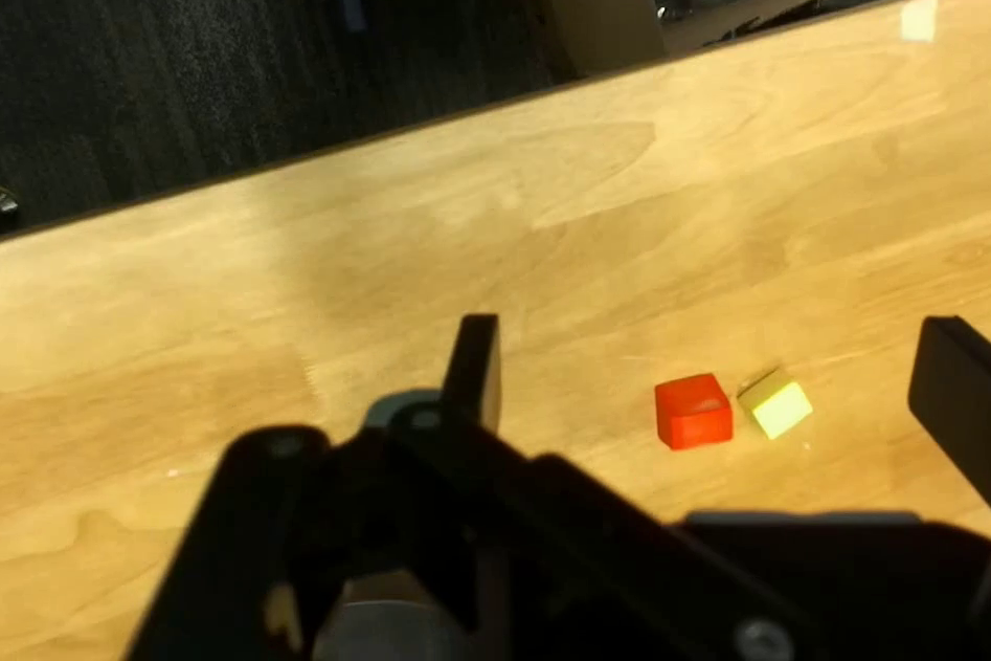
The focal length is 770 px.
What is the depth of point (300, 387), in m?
0.429
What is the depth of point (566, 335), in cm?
46.1
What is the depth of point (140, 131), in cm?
106.3
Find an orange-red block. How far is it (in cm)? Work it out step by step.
Pixel: (692, 400)
Edges: (656, 418), (730, 404)
Apparent size = √((730 − 656)² + (418 − 404)²) = 75 px
True size ≈ 4.7 cm
Depth = focal length × true size / apparent size = 770 × 4.7 / 75 = 48.3 cm
